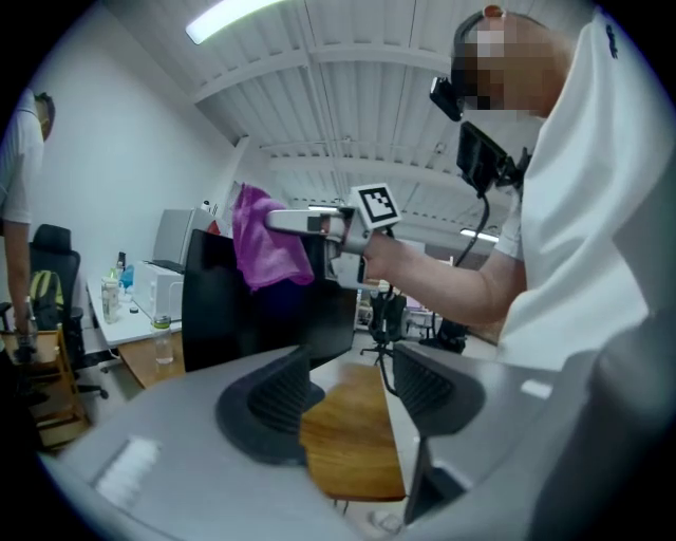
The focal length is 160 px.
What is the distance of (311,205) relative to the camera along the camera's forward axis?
2.916 metres

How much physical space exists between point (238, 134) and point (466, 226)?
4.563 metres

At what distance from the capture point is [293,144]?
1.765 metres

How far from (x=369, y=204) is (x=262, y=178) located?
2.631 m

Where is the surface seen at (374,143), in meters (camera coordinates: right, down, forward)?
(0.397, -1.502, 1.592)

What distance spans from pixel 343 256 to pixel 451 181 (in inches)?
94.02

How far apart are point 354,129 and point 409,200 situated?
1698 millimetres

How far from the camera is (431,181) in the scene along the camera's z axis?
176.1cm

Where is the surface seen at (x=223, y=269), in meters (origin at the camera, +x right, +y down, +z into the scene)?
(-0.201, 0.002, 0.236)

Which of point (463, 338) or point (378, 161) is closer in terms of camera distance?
point (463, 338)

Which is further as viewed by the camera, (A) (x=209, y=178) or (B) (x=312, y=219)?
(A) (x=209, y=178)

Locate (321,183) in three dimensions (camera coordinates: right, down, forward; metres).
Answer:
(-0.357, -1.573, 2.707)

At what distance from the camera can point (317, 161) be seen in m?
2.004

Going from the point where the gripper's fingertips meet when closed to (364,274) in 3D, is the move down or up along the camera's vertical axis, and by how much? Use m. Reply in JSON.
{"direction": "up", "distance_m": 0.046}

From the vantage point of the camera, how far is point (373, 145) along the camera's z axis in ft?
5.414

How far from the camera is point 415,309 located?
249.2 centimetres

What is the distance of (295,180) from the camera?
2.690 metres

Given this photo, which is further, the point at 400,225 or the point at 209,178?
the point at 400,225

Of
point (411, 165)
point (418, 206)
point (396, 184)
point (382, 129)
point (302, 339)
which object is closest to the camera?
point (302, 339)

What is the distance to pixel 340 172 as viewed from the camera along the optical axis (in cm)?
231.4

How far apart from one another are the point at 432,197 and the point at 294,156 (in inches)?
92.96

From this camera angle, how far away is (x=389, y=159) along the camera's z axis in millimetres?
1810

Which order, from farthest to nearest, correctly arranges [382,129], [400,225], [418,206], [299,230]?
1. [400,225]
2. [418,206]
3. [382,129]
4. [299,230]

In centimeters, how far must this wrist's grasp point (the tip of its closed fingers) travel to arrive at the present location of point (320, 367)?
62.3

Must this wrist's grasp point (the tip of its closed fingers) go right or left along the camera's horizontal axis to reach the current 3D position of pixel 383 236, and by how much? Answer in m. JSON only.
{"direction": "right", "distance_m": 0.055}

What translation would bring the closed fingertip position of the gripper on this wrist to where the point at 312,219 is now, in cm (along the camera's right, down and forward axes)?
(-4.4, -11.6, 8.3)

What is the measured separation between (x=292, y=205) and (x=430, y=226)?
3145 millimetres
